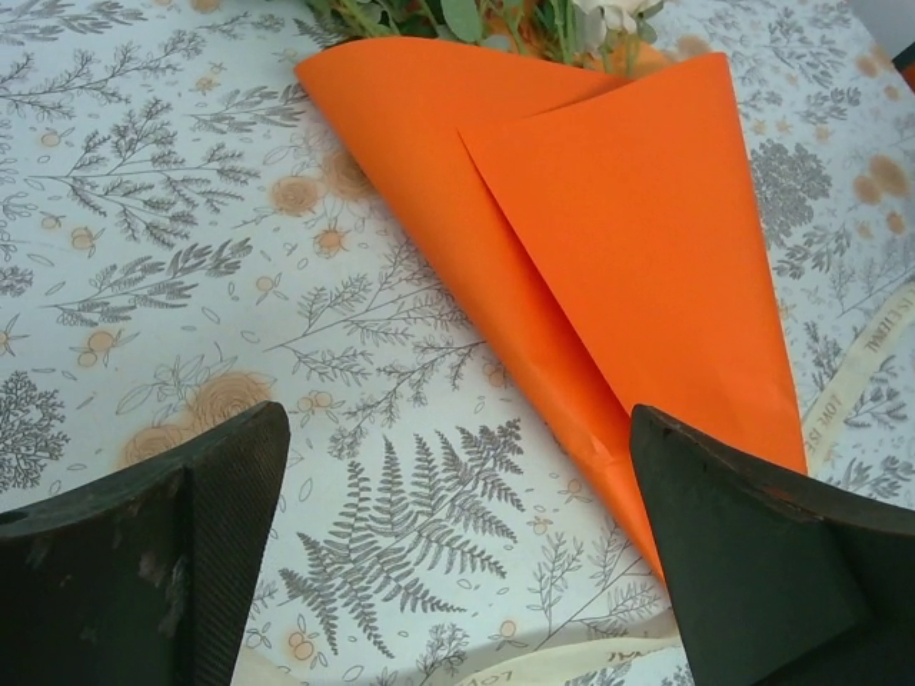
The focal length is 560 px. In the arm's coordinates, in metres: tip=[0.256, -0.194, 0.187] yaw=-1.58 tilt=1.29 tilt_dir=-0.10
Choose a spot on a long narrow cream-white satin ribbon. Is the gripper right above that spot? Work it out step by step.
Long narrow cream-white satin ribbon: at (558, 665)
Where the gripper would land: (371, 501)
Offset right in the image ~ 0.107 m
Offset up in the image ~ -0.082 m
Image right, in the arm's axes = (cos(yaw), sin(yaw)) = (cos(-1.58), sin(-1.58)) = (-0.009, -1.000)
Image up, in the arm's axes = (-sin(yaw), cos(yaw)) = (1.000, -0.009)
Move = offset right * image right + offset up * image up = 0.107 * (-0.009, -1.000) + (-0.082) * (1.000, -0.009) = (-0.083, -0.106) m
Target = tip + move = (0.256, -0.194) + (-0.083, -0.106) = (0.173, -0.300) m
Length of the move = sqrt((-0.083)**2 + (-0.106)**2) = 0.135 m
Lined up (within 0.02 m)? 0.135 >= 0.02, so no
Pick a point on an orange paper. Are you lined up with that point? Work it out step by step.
Orange paper: at (579, 203)
Where the gripper would land: (371, 501)
Offset right in the image ~ 0.114 m
Offset up in the image ~ 0.182 m
Image right, in the arm's axes = (cos(yaw), sin(yaw)) = (cos(-1.58), sin(-1.58)) = (-0.009, -1.000)
Image up, in the arm's axes = (-sin(yaw), cos(yaw)) = (1.000, -0.009)
Move = offset right * image right + offset up * image up = 0.114 * (-0.009, -1.000) + 0.182 * (1.000, -0.009) = (0.181, -0.116) m
Target = tip + move = (0.256, -0.194) + (0.181, -0.116) = (0.437, -0.310) m
Length of the move = sqrt(0.181**2 + (-0.116)**2) = 0.215 m
Lined up (within 0.02 m)? 0.215 >= 0.02, so no
